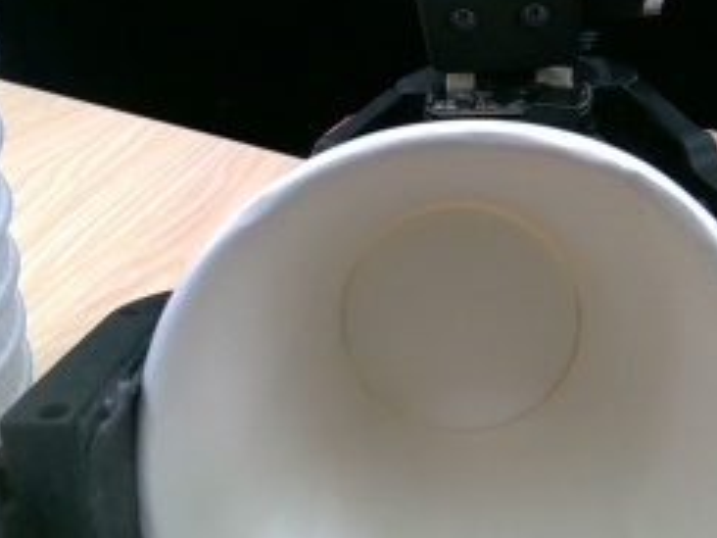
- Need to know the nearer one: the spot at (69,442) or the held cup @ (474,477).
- The spot at (69,442)
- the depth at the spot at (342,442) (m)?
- 0.118 m
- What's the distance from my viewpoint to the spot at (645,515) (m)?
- 0.086 m
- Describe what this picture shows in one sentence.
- A close view looks down into an empty white cup by black gripper parts, with a light wood-grain surface and a stack of translucent, ridged objects at the left edge.
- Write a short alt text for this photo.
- View into an empty white cup held by a black gripper above a light wooden table.
